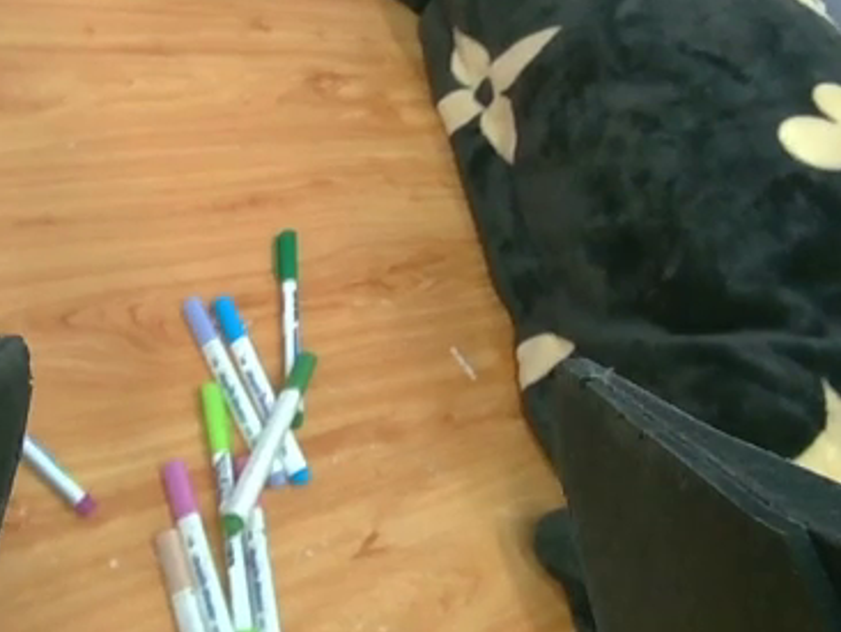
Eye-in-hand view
How far must I translate sideways so my jaws align with the slim white marker at 175,476?
Answer:
That's 2.4 inches left.
At what distance from the camera does the slim white marker at 175,476 appear?
Answer:
Looks like 18.5 inches.
